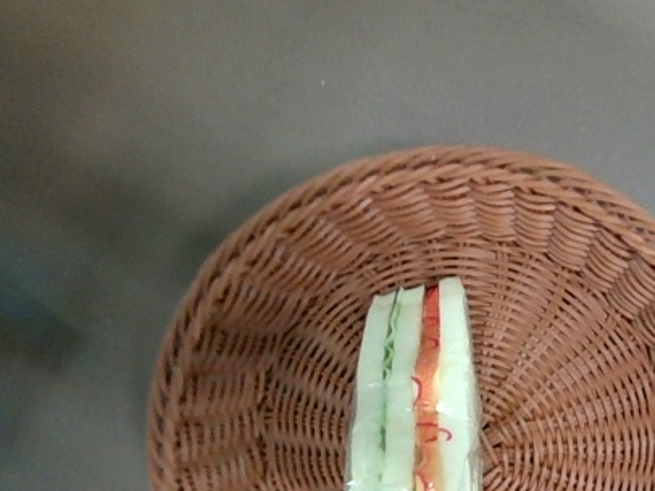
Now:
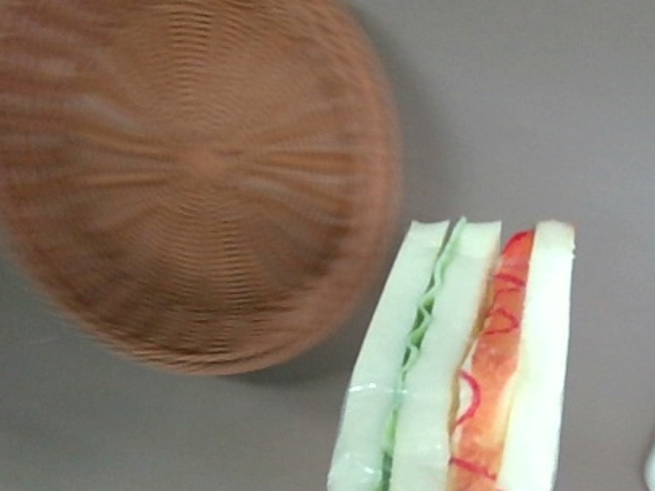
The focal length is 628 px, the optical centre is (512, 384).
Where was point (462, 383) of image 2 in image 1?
moved
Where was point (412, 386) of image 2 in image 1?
moved
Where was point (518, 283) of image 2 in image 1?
moved
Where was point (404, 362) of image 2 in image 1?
moved
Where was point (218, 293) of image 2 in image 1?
out of view
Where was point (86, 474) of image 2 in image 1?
out of view
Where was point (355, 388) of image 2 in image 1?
moved
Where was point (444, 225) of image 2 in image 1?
moved
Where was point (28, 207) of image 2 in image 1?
[206, 473]
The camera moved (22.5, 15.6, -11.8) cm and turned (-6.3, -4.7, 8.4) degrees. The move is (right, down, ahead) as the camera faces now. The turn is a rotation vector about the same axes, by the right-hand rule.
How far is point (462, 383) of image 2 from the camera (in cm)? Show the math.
Same point in image 1: it moved, so can't triangulate
Depth ≈ 14.3 cm
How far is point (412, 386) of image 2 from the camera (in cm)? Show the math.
Same point in image 1: it moved, so can't triangulate
Depth ≈ 14.5 cm
